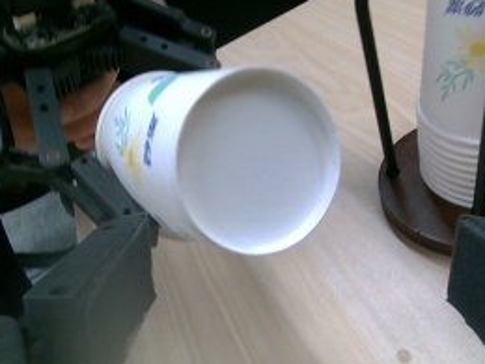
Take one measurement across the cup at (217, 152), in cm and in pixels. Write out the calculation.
Actual size ≈ 4.5 cm
Edge pixels: (217, 70), (217, 243)
Apparent size = 243 - 70 = 173 px
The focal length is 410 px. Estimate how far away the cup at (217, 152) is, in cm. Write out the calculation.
Distance from the camera = focal length × actual size / apparent size = 410 × 4.5 / 173 = 10.7 cm
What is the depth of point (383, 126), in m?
0.222
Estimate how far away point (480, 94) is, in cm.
16.6
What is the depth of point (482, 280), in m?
0.085
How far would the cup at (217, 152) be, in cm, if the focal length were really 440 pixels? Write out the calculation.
Distance from the camera = focal length × actual size / apparent size = 440 × 4.5 / 173 = 11.4 cm
